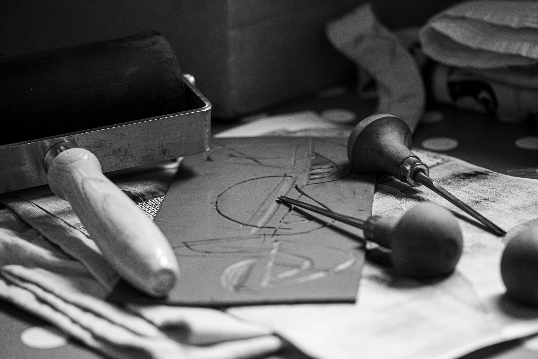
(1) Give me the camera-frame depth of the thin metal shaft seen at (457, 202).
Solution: Looks like 54.8 cm.
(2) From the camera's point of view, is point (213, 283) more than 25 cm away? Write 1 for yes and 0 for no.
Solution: 1
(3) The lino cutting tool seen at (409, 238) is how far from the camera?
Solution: I'd estimate 47.8 cm.
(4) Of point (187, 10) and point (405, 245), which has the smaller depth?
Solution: Point (405, 245) is in front.
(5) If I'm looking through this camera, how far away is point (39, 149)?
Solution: Approximately 55.7 cm.
